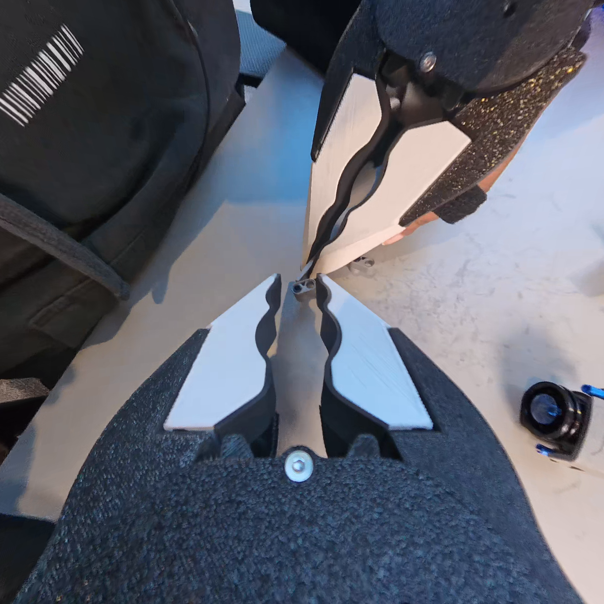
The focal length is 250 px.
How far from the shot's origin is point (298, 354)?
0.557 ft

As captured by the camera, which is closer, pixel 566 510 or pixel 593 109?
pixel 566 510

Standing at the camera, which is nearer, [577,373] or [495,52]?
[495,52]

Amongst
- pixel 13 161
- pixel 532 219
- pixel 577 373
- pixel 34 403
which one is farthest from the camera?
pixel 34 403

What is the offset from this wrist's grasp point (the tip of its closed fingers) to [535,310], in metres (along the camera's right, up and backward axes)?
(0.153, -0.020, -0.013)

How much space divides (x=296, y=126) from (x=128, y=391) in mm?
238

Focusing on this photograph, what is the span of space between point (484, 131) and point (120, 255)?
195mm

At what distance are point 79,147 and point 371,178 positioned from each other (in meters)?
0.179

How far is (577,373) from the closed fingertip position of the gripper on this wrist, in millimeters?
179

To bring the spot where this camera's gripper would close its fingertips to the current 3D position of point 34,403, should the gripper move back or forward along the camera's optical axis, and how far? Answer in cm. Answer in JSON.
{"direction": "forward", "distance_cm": 18.8}

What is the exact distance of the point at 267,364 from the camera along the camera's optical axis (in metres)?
0.079

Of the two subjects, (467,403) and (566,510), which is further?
(566,510)

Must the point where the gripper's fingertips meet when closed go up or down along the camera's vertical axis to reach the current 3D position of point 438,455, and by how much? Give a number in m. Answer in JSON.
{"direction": "down", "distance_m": 0.049}

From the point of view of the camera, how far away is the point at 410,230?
16.1 centimetres

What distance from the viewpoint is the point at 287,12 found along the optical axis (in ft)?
0.709

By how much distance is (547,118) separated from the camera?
196mm

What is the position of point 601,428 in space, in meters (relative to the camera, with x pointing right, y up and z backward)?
(0.142, -0.060, -0.121)

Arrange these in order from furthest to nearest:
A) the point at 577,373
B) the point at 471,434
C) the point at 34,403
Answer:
the point at 34,403 > the point at 577,373 > the point at 471,434

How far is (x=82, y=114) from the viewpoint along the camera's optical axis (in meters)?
0.125

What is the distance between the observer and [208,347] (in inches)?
3.37

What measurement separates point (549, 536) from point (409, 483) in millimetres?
173

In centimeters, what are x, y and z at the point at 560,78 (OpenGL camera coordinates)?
(8.6, 7.5, -8.5)

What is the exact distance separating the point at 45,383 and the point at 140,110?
198 millimetres

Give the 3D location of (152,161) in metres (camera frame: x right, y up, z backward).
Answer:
(-0.094, 0.089, -0.160)

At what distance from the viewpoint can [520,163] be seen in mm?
189

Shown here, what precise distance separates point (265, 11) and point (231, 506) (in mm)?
352

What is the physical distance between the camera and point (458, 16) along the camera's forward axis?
9.1 cm
